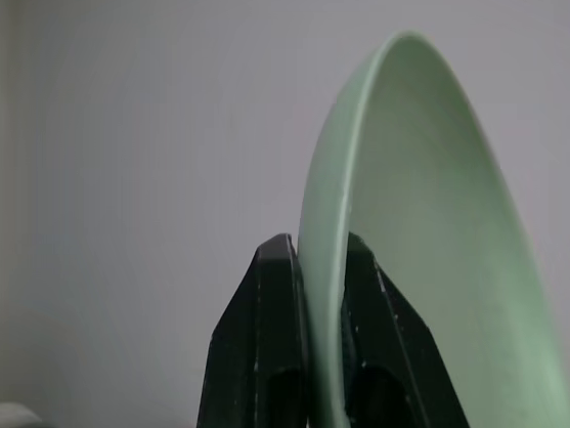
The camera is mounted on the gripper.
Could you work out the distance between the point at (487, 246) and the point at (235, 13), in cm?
78 cm.
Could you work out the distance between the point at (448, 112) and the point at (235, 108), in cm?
70 cm.
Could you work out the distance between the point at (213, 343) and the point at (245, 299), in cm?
1 cm.
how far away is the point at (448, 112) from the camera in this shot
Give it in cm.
17 cm.
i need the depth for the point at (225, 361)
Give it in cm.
6 cm.
